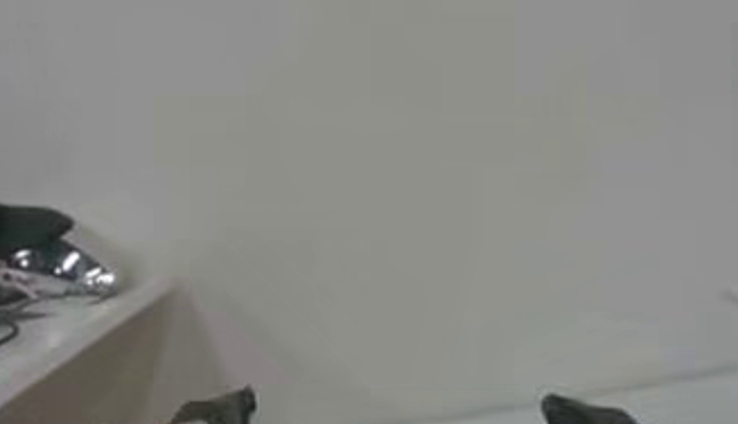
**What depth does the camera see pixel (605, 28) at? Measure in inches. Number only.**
26.6

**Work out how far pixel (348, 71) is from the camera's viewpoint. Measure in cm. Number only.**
71.2

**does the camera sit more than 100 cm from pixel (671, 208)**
no

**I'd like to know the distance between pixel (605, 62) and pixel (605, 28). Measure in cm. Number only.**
3.0

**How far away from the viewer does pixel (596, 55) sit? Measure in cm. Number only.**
68.0

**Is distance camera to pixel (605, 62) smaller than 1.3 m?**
yes

